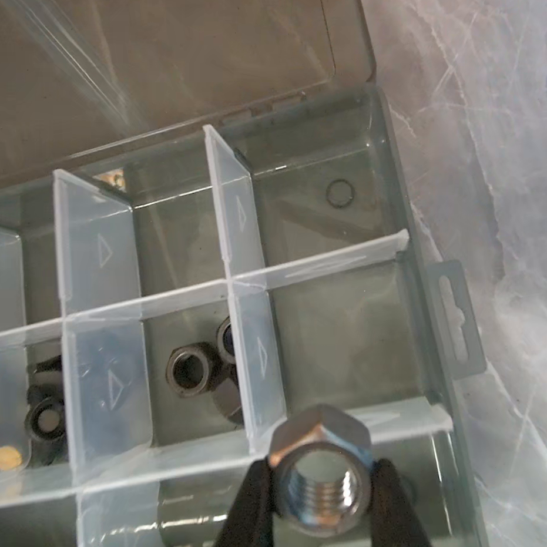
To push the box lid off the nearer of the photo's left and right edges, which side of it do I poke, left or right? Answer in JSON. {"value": "right"}
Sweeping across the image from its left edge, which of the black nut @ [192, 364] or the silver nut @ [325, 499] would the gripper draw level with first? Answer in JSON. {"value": "the black nut"}
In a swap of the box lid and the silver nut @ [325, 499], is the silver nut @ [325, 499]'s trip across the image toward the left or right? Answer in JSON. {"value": "left"}
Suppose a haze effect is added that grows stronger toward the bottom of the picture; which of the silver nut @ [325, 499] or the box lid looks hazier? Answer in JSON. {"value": "the silver nut"}
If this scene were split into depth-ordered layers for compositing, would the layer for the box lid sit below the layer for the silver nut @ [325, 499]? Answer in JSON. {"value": "yes"}
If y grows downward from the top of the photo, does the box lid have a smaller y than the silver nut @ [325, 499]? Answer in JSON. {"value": "yes"}
